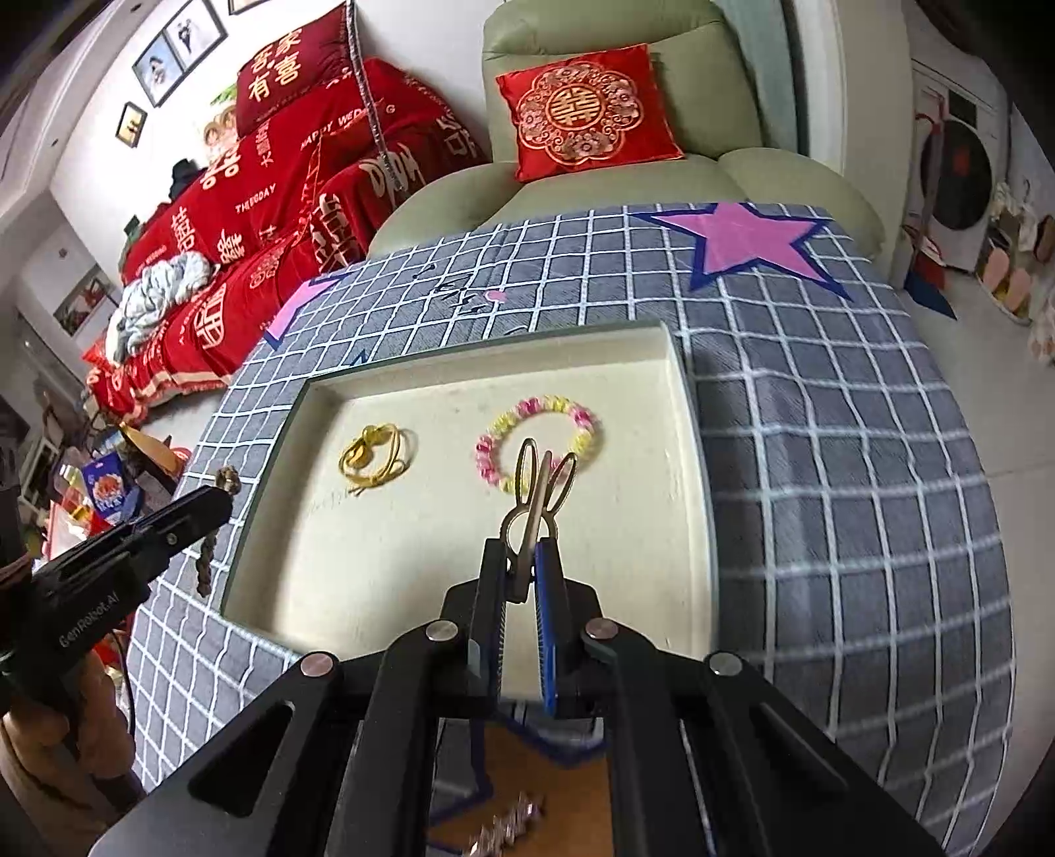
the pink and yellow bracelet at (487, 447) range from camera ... 247 mm
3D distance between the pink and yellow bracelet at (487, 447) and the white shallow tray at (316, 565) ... 142 mm
